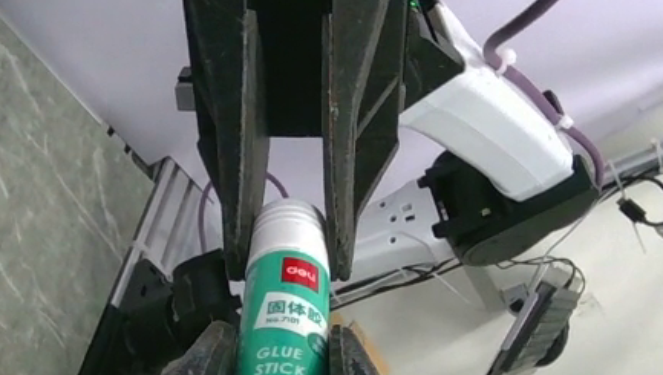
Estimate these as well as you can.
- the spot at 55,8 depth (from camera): 0.77 m
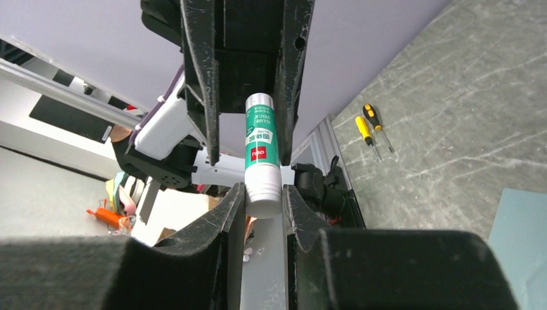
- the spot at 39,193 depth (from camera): 2.91 m
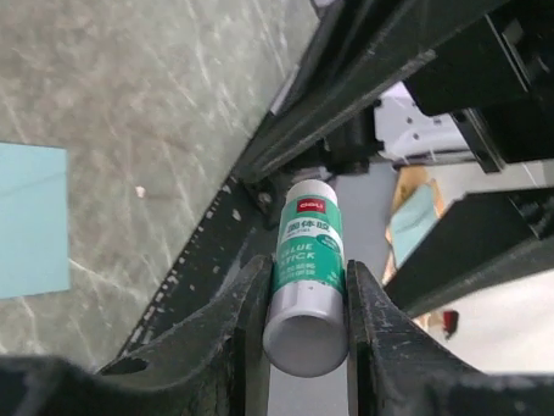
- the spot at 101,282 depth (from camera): 0.46 m
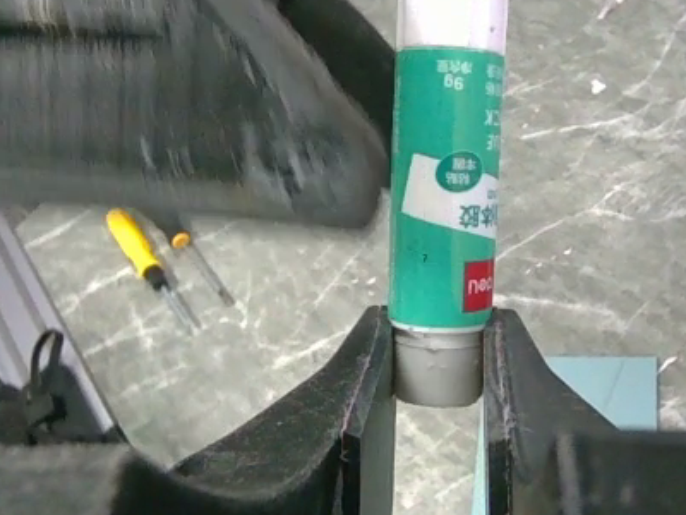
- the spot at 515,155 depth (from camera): 0.54 m
